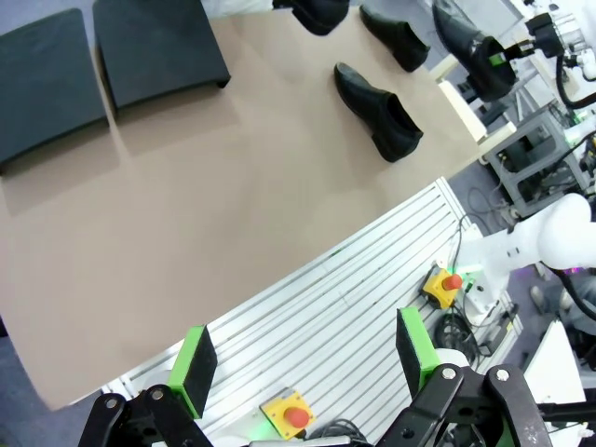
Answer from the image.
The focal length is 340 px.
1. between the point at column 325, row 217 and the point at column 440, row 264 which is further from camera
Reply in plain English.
The more distant is the point at column 440, row 264.
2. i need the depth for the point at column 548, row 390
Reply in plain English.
Approximately 805 millimetres.
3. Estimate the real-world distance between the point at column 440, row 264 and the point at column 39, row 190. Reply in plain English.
roughly 936 millimetres
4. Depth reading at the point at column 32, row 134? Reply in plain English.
It's 390 millimetres away.
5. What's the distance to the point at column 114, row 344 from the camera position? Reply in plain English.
Roughly 425 millimetres from the viewpoint.
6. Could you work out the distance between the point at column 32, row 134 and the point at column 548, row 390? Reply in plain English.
About 1464 millimetres, straight-line.
